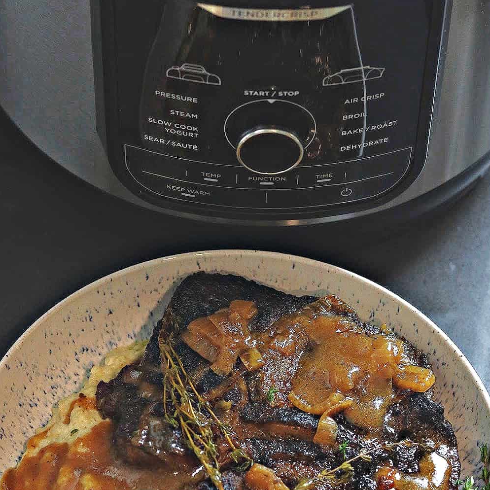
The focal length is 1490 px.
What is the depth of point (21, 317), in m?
0.933
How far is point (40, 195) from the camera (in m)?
0.925
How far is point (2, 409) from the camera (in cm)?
88.2
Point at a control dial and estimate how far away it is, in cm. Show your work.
Location: (270, 134)
Opposite edges: (226, 136), (315, 131)
Size in the image = sqrt((315 - 226)^2 + (136 - 131)^2) = 89 px
Physical size ≈ 4.6 cm
Distance = focal length * physical size / size in the image = 1490 * 4.6 / 89 = 77.0 cm
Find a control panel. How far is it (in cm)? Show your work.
Location: (270, 104)
Opposite edges: (121, 117), (419, 90)
Size in the image = sqrt((419 - 121)^2 + (117 - 90)^2) = 299 px
Physical size ≈ 15.4 cm
Distance = focal length * physical size / size in the image = 1490 * 15.4 / 299 = 76.7 cm
